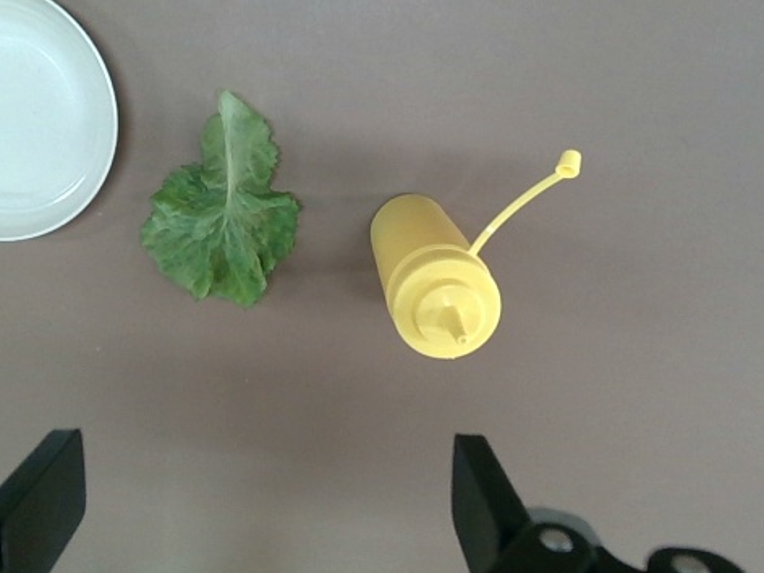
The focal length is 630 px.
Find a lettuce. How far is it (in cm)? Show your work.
Location: (224, 209)
Opposite edges: (181, 285), (275, 143)
Span in the image = sqrt((275 - 181)^2 + (285 - 143)^2) = 170 px
Physical span: about 13.9 cm
Depth = focal length * physical span / span in the image = 630 * 13.9 / 170 = 51.5 cm
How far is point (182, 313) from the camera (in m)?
0.533
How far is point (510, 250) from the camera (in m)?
0.514
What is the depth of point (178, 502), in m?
0.582
